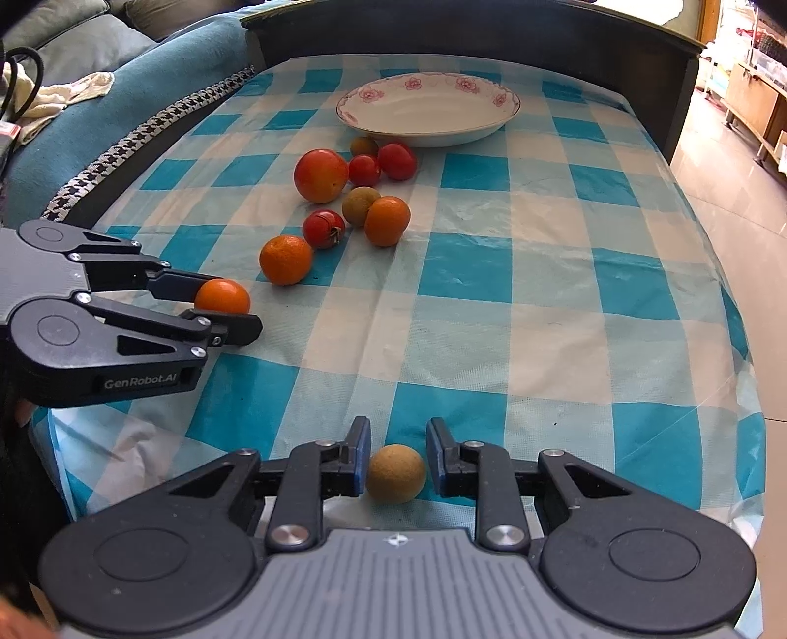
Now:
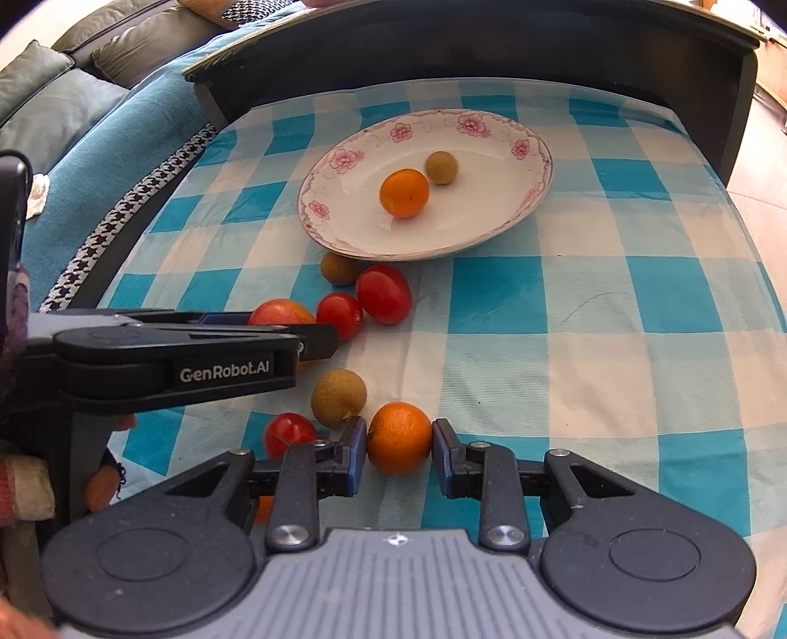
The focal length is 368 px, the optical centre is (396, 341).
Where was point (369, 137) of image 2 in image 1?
[390, 83]
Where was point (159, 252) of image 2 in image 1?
[199, 147]
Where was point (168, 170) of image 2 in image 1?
[211, 94]
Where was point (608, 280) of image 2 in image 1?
[554, 172]
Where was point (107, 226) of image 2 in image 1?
[157, 121]
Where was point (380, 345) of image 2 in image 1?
[391, 190]
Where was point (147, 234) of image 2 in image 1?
[188, 136]
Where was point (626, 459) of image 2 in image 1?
[568, 255]
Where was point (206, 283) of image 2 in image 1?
[247, 162]
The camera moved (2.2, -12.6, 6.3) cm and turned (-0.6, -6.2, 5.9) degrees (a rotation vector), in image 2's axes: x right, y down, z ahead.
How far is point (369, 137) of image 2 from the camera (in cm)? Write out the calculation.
In image 1: (390, 83)
Lens distortion: too large to triangulate
Depth ≈ 28.3 cm
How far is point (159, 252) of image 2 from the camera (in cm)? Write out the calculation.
In image 1: (199, 147)
Lens distortion: too large to triangulate
Depth ≈ 31.3 cm
